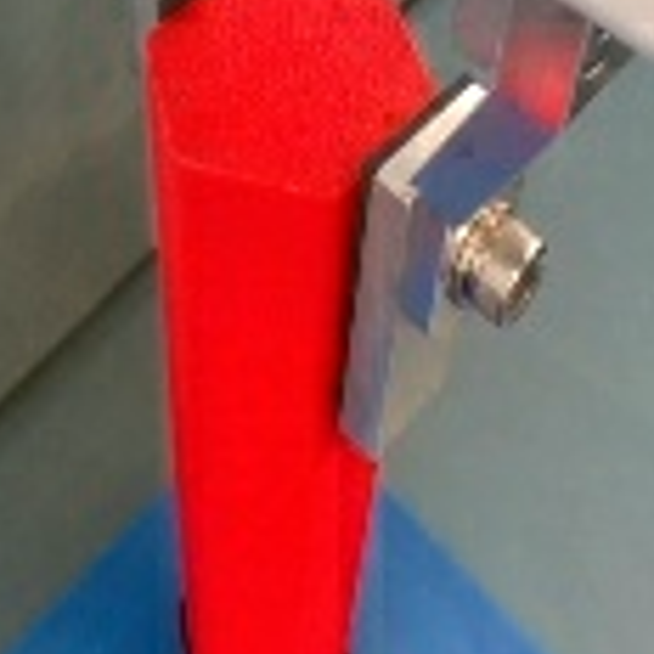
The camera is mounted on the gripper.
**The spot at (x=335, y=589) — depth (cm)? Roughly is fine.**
17cm.

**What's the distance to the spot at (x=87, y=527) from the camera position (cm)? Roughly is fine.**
28cm.

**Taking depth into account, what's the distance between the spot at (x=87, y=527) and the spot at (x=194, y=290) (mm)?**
172mm.

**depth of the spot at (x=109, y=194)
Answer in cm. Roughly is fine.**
33cm.

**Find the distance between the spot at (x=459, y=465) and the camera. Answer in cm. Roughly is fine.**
31cm.

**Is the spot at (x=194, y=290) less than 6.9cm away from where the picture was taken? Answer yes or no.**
No.

